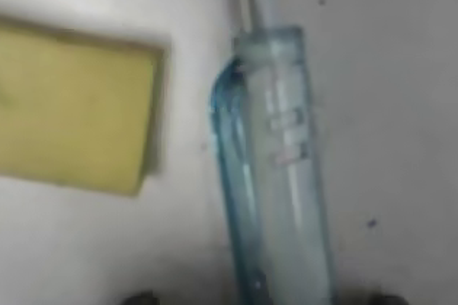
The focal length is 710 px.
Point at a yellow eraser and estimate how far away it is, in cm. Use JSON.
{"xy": [31, 102], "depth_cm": 10.3}
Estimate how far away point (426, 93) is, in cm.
11.4
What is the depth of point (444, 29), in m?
0.11
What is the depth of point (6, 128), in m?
0.10
